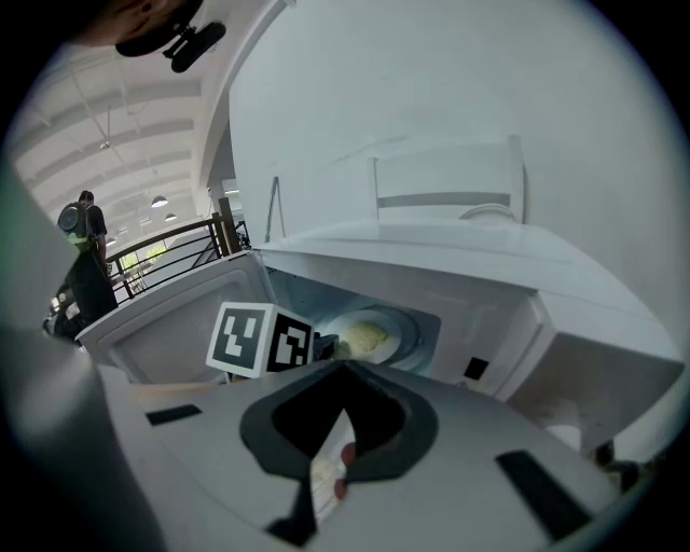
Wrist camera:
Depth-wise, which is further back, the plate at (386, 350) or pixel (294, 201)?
pixel (294, 201)
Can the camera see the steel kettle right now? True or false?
false
